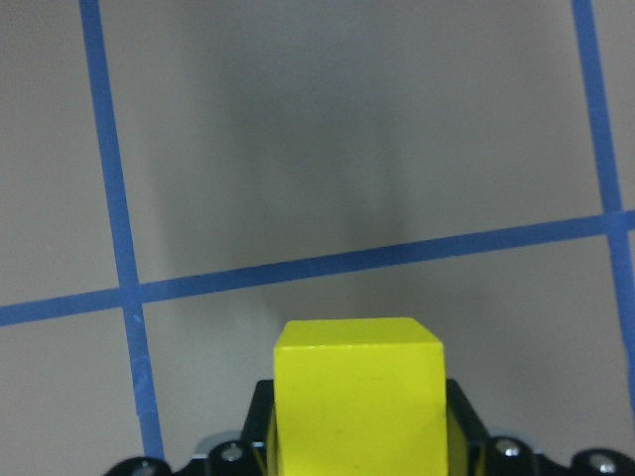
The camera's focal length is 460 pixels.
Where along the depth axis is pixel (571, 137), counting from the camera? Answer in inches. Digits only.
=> 8.9
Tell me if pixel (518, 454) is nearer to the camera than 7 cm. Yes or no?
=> no
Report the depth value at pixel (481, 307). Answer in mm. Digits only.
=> 225
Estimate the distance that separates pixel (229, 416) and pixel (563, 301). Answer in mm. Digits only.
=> 173
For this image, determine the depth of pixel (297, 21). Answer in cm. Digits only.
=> 22.9
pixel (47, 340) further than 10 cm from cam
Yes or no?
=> yes
